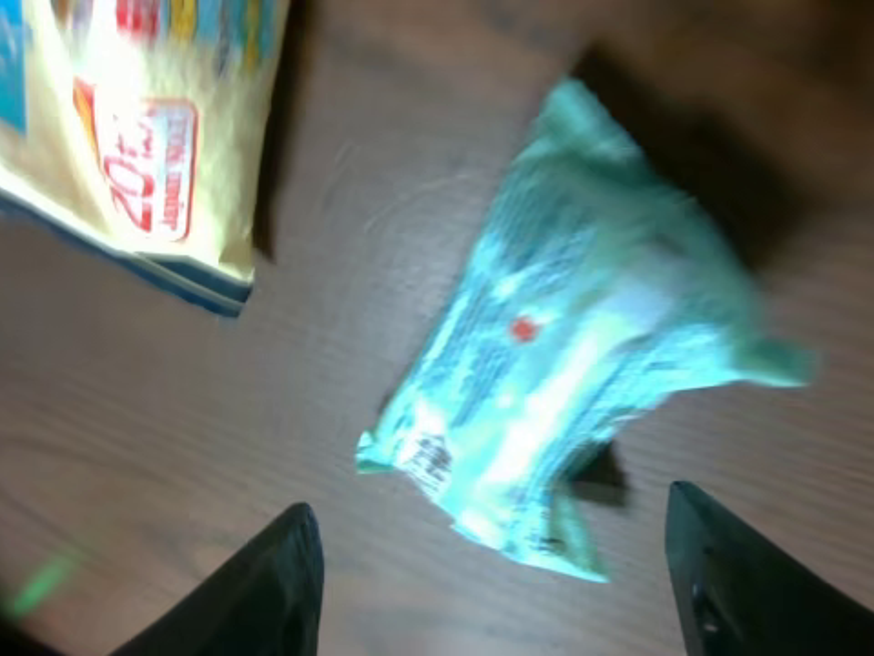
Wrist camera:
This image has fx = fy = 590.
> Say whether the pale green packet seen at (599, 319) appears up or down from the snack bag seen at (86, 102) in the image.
Down
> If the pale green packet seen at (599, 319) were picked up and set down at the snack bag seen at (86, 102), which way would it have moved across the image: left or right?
Left
